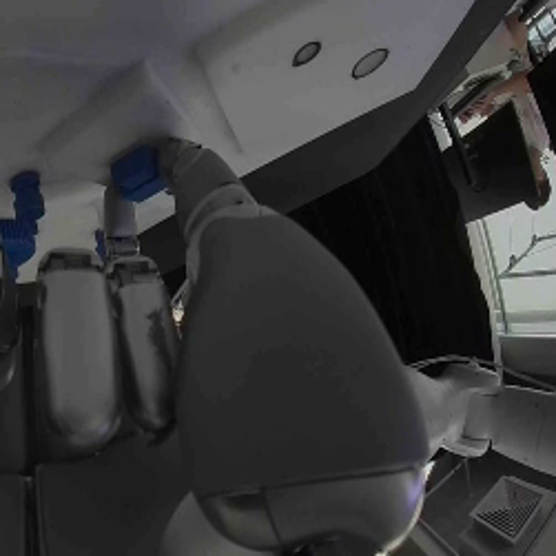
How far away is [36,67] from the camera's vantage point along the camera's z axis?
0.179 ft

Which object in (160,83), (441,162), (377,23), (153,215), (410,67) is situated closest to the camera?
(160,83)

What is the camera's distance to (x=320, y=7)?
0.289 feet

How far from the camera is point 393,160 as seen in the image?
1444 mm

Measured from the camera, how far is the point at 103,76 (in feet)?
0.244

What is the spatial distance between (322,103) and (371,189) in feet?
4.720

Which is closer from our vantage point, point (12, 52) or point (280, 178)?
point (12, 52)

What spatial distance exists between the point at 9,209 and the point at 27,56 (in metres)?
0.087

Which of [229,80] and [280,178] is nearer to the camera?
[229,80]

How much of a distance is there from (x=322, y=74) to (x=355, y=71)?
25 mm

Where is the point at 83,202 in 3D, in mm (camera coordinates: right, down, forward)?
(-111, -35, 144)

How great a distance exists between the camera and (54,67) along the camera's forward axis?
59mm

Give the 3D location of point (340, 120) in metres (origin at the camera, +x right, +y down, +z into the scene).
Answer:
(0.052, -0.095, 0.220)

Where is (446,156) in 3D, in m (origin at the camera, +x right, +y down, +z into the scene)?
(0.936, -0.492, 1.477)

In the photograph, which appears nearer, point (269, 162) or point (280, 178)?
point (269, 162)

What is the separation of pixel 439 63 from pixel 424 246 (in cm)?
136.1

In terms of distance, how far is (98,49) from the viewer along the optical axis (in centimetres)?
6.5

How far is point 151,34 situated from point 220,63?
26 millimetres

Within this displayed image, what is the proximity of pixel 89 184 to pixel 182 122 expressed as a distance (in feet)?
0.200

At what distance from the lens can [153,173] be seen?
121 mm

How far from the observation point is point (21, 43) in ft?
0.148

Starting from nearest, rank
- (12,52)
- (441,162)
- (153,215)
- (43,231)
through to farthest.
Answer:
(12,52)
(43,231)
(153,215)
(441,162)

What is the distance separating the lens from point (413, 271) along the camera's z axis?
57.83 inches
